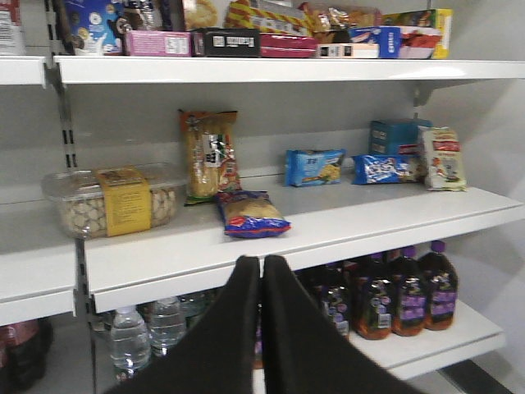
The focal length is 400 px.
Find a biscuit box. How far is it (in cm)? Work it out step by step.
Pixel: (392, 135)
Endpoints: (399, 119), (399, 153)
Size in the image = 153 - 119 = 34 px
Actual size: about 9.3 cm
Distance = focal length * actual size / size in the image = 400 * 9.3 / 34 = 109.4 cm
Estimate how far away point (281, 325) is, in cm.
8.0
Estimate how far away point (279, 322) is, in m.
0.081
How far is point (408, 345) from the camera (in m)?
0.883
